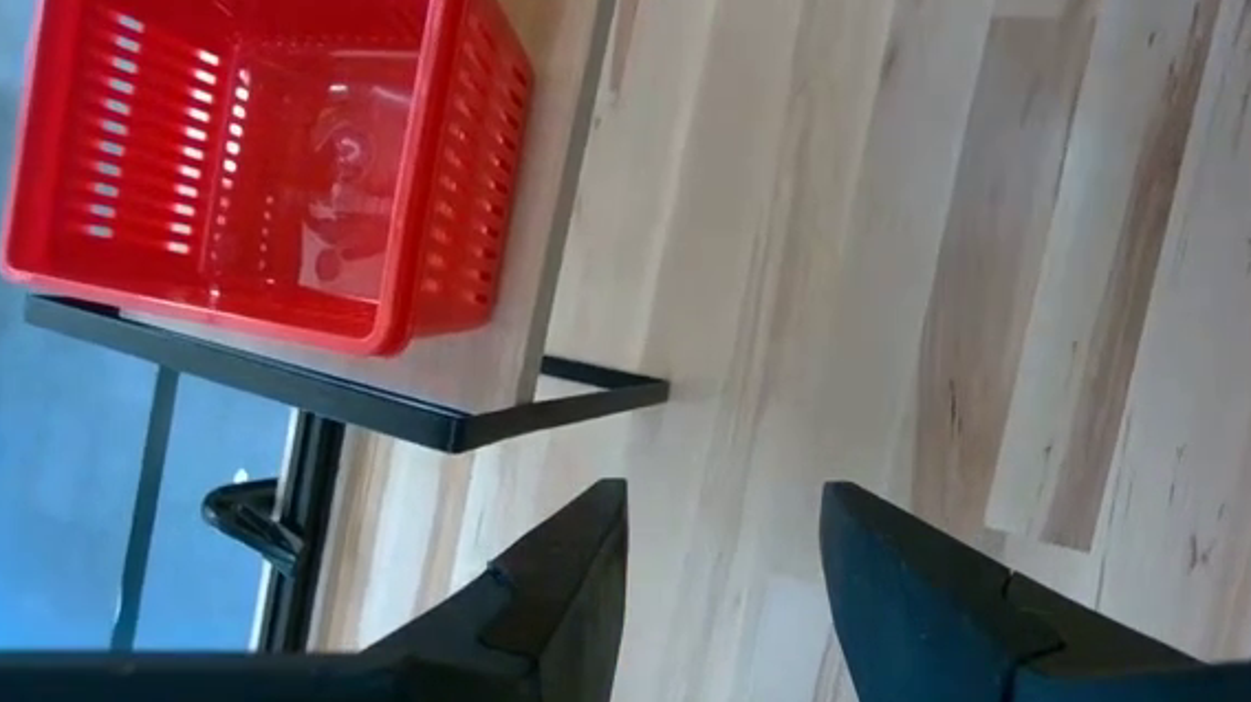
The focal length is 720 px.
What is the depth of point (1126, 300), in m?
0.308
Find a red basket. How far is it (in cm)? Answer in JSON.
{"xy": [267, 161], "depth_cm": 26.7}
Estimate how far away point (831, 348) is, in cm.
34.8
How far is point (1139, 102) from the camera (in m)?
0.308
